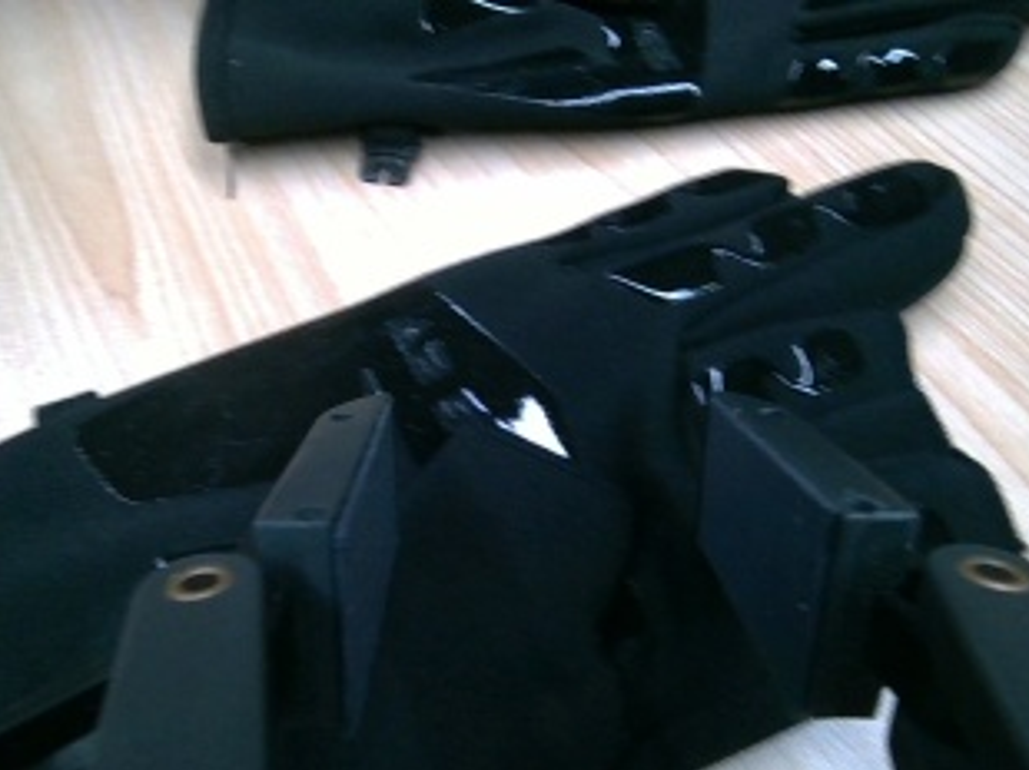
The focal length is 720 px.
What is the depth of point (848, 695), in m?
0.072
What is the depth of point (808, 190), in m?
0.163
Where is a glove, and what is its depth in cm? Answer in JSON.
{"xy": [426, 64], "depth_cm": 16.6}
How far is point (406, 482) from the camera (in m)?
0.103
